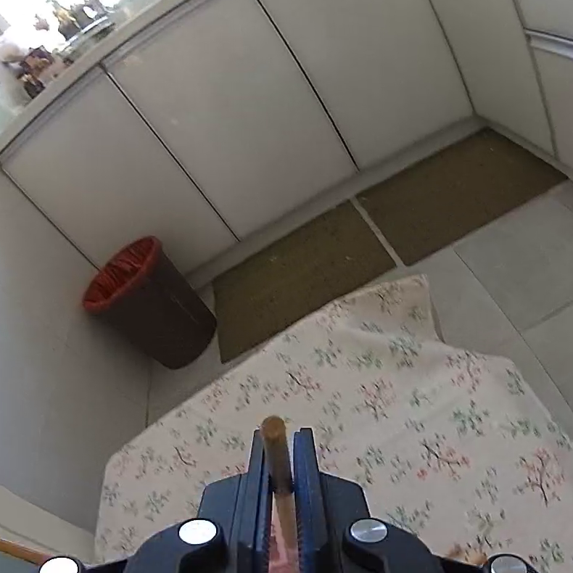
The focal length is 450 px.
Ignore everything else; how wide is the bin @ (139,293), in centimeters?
21.6 cm.

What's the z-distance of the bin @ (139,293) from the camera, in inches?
39.7 in.

